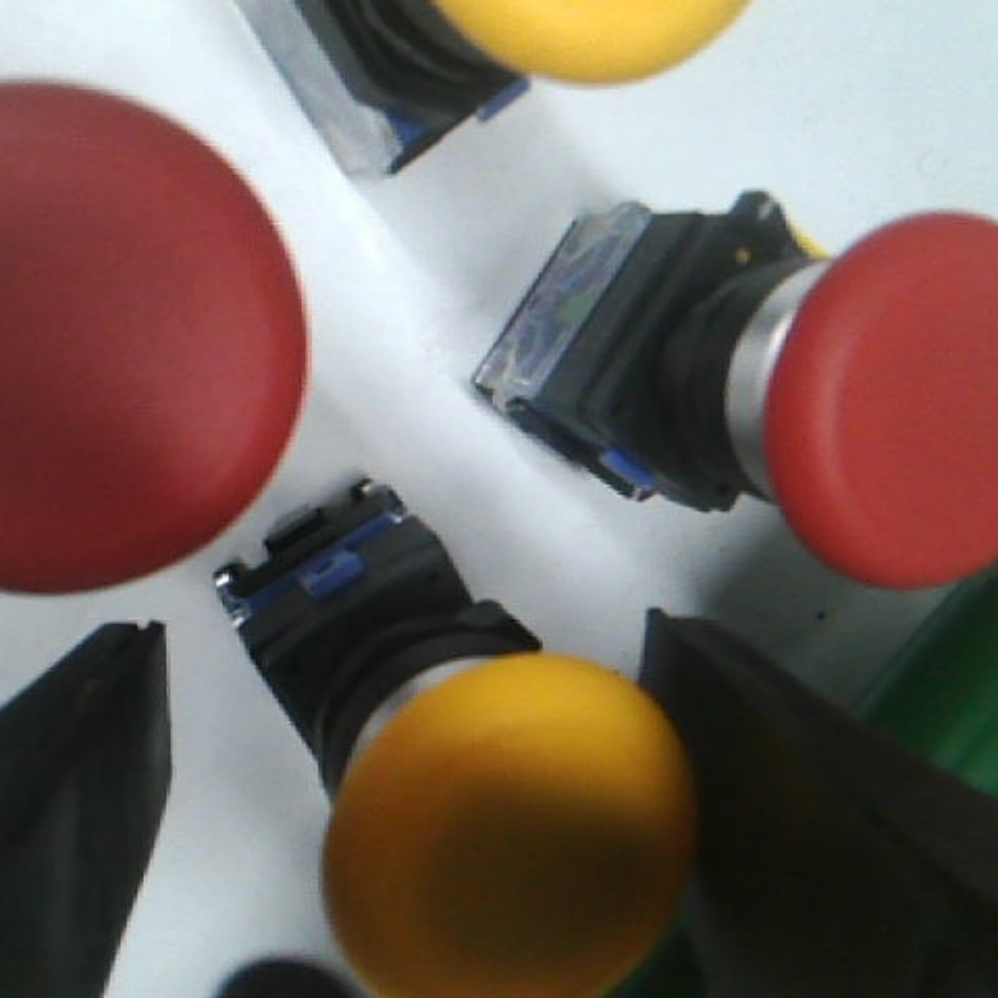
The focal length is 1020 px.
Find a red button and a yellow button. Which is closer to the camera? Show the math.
Red button: at (40, 333), depth ≈ 7.4 cm
Yellow button: at (512, 836), depth ≈ 9.5 cm
Compare the depths: 7.4 < 9.5
Answer: red button
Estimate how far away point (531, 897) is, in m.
0.096
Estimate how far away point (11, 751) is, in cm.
8.6
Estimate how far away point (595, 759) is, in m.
0.096
